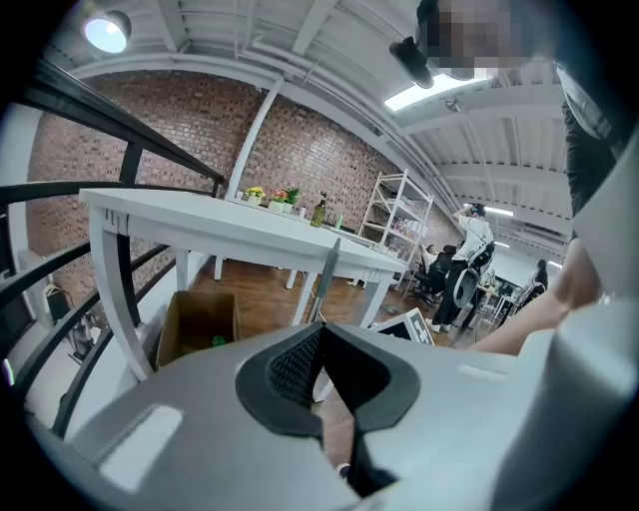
| Distance (the surface at <365, 158>, the surface at <315, 143>) | 0.67 meters. |
| the surface at <273, 308> depth (from camera) | 0.99 meters. |
| the surface at <311, 166> depth | 1.47 meters. |
| farther from camera (the surface at <305, 180> vs the surface at <256, 313>) | The surface at <305, 180>. |
